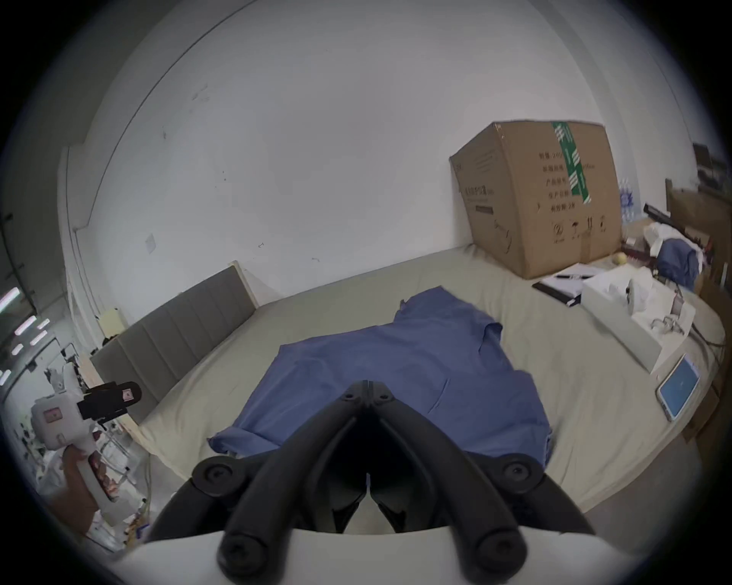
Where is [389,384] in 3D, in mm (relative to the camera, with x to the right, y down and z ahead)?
(47, 184, 410)

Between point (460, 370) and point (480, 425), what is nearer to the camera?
point (480, 425)

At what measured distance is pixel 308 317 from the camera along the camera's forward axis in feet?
2.98

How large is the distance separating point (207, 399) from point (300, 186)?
115.2 centimetres

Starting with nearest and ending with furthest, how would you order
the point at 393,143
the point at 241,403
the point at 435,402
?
the point at 435,402
the point at 241,403
the point at 393,143

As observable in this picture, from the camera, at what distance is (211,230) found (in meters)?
1.31

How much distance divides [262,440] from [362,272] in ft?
3.49

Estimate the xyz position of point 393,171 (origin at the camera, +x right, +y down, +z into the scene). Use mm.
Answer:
(148, -652, 1040)

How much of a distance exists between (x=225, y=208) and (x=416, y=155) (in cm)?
127.3

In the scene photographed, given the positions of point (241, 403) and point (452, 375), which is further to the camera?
point (241, 403)

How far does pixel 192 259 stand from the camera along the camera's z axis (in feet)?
4.69

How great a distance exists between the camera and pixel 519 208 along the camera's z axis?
0.50 metres

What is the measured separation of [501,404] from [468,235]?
3.471 feet

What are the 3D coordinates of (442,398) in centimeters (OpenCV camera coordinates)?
(13.2, 18.3, 33.3)

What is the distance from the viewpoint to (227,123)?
3.208ft

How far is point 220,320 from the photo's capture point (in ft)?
3.64

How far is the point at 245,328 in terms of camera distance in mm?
1094

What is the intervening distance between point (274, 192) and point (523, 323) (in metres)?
1.37

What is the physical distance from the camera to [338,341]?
624 millimetres

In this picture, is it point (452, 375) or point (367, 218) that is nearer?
point (452, 375)

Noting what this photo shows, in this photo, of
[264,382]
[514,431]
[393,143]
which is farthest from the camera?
[393,143]

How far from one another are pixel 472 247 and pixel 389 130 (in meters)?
0.77

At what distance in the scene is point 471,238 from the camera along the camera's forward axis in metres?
1.12
